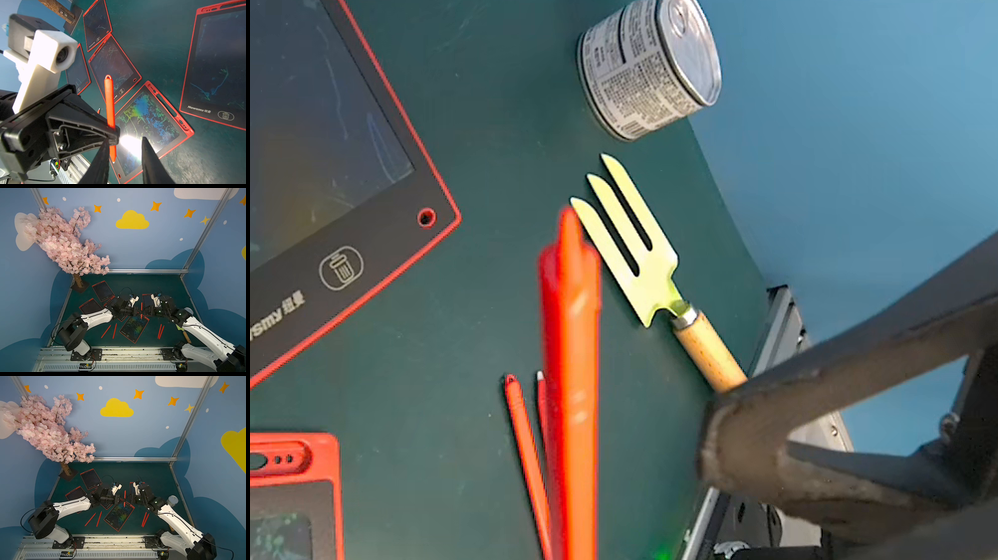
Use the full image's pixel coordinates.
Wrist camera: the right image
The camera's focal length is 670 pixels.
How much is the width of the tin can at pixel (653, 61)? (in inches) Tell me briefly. Looks like 3.5 inches.
